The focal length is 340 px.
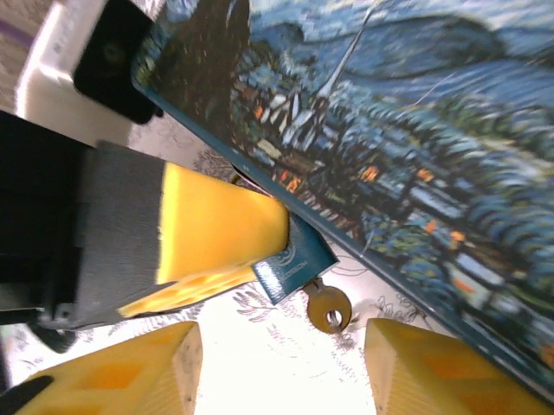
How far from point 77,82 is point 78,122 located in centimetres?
1.8

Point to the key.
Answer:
(330,309)

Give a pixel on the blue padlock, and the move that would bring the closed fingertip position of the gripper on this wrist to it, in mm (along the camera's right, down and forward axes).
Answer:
(294, 264), offset (3, -18, 10)

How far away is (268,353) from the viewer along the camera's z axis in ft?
0.526

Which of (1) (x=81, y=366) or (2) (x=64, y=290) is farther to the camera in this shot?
(2) (x=64, y=290)

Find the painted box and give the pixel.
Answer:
(389, 130)

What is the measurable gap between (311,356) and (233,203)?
86 millimetres

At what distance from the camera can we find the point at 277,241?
0.103 m

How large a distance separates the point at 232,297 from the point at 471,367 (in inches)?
5.21

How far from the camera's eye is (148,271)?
94mm

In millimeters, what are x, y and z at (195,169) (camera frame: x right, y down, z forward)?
(-56, -26, 225)

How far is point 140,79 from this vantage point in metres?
0.133

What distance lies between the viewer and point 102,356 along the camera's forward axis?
7.2cm

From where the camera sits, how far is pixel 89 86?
129 millimetres

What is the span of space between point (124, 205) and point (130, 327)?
16.2 cm

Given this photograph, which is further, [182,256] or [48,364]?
[48,364]

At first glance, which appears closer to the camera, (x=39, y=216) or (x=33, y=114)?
(x=39, y=216)

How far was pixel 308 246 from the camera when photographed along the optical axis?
0.335 ft

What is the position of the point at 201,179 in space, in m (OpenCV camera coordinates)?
(-0.023, -0.008, 0.099)

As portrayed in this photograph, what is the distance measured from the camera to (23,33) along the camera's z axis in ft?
1.698
